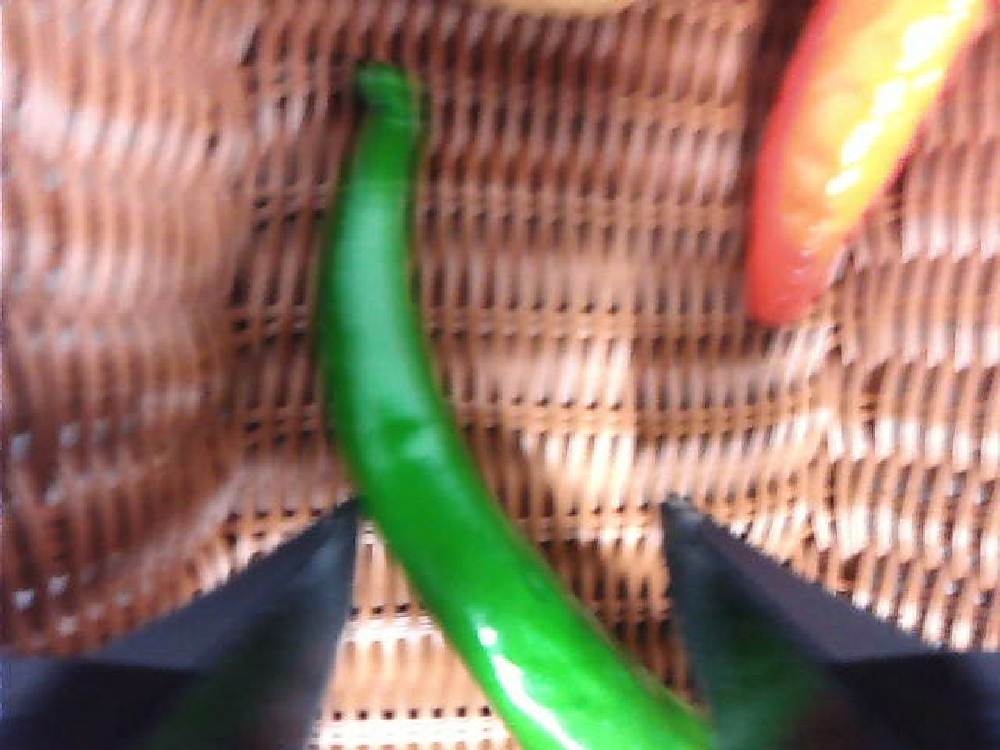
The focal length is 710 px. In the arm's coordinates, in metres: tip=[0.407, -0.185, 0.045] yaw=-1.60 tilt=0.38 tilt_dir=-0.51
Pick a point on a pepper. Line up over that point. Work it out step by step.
Pepper: pixel (410, 471)
Going straight down, the gripper lands at: (511, 519)
Offset right in the picture: about -0.018 m
Offset up in the picture: about 0.010 m
Picture right, in the arm's axes = (cos(yaw), sin(yaw)) = (cos(-1.60), sin(-1.60)) = (-0.029, -1.000)
Picture up, in the arm's axes = (-sin(yaw), cos(yaw)) = (1.000, -0.029)
Move = offset right * picture right + offset up * picture up = -0.018 * (-0.029, -1.000) + 0.010 * (1.000, -0.029) = (0.011, 0.018) m
Goal = tip + move = (0.407, -0.185) + (0.011, 0.018) = (0.418, -0.167) m
Length of the move = sqrt(0.011^2 + 0.018^2) = 0.021 m
Lined up already (within 0.02 m)? 0.021 >= 0.02, so no
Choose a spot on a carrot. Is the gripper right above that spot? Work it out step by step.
Carrot: pixel (844, 141)
Going straight down, the gripper lands at: (511, 519)
Offset right in the picture: about 0.061 m
Offset up in the picture: about 0.070 m
Picture right, in the arm's axes = (cos(yaw), sin(yaw)) = (cos(-1.60), sin(-1.60)) = (-0.029, -1.000)
Picture up, in the arm's axes = (-sin(yaw), cos(yaw)) = (1.000, -0.029)
Move = offset right * picture right + offset up * picture up = 0.061 * (-0.029, -1.000) + 0.070 * (1.000, -0.029) = (0.068, -0.063) m
Goal = tip + move = (0.407, -0.185) + (0.068, -0.063) = (0.475, -0.248) m
Length of the move = sqrt(0.068^2 + (-0.063)^2) = 0.093 m
Lined up (within 0.02 m)? 0.093 >= 0.02, so no
